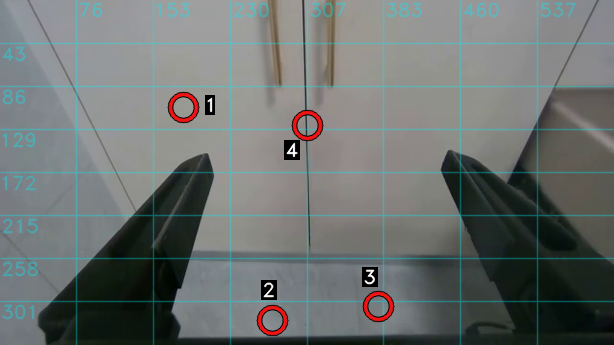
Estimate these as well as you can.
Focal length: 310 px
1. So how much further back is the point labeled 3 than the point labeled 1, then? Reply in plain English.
The point labeled 3 is more remote from the camera than the point labeled 1 by 0.254 m.
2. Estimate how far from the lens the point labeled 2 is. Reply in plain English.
In this image, the depth of the point labeled 2 is roughly 0.753 m.
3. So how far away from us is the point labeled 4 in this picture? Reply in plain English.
The distance from the camera to the point labeled 4 comes out to 0.531 m.
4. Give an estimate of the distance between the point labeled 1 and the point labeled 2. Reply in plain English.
The vector from the point labeled 1 to the point labeled 2 has a length of 0.530 m.
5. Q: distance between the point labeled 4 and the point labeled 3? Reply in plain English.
The distance of the point labeled 4 from the point labeled 3 is about 0.500 m.
